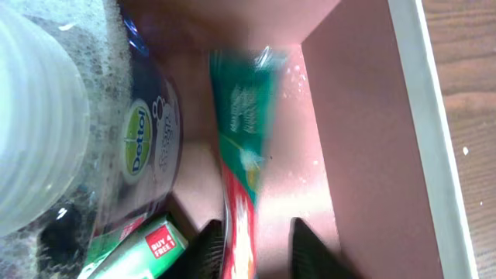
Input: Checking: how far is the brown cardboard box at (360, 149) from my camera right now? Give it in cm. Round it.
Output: 13 cm
